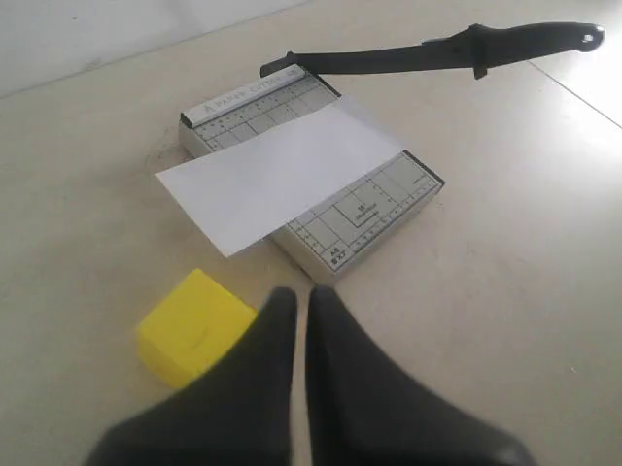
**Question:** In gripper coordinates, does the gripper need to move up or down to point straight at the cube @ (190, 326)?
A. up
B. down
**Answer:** B

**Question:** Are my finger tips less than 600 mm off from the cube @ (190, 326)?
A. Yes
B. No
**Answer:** A

